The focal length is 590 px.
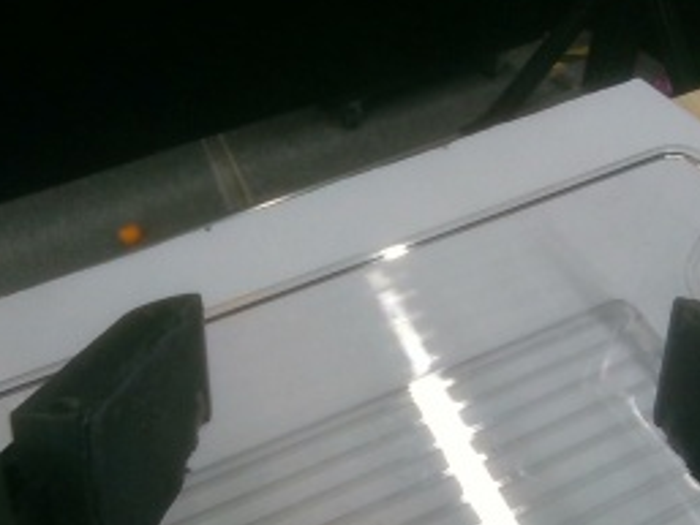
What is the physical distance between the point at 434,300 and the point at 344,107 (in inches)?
49.98

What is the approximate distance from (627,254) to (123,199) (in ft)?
4.261

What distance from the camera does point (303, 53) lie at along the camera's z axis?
1074 mm

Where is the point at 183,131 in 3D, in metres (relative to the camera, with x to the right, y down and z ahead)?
(-0.306, -0.242, 1.124)

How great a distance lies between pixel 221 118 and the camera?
1.137 meters

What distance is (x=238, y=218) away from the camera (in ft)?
0.944

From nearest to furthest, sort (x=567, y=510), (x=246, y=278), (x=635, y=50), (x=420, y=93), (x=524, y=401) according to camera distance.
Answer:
(x=567, y=510) → (x=524, y=401) → (x=246, y=278) → (x=635, y=50) → (x=420, y=93)

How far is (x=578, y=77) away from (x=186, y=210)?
1023mm

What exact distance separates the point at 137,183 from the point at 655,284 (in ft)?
4.359

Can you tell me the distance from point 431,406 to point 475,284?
0.057 metres

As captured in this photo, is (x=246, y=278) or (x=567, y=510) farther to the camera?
(x=246, y=278)

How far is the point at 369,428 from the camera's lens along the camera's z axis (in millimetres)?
206

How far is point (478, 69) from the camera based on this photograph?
5.133ft

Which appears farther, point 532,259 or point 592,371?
point 532,259

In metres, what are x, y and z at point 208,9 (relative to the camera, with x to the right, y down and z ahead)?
(-0.221, -0.398, 0.955)

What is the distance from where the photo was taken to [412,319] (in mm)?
234

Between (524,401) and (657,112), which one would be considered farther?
(657,112)

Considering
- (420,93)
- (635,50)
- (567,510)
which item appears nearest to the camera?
(567,510)

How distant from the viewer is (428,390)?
214 millimetres

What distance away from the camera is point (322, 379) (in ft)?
0.721

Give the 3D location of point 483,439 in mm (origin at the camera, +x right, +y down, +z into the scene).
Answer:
(46, 61, 200)

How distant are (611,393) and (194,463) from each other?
14.9cm

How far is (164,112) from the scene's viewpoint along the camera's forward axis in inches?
42.38
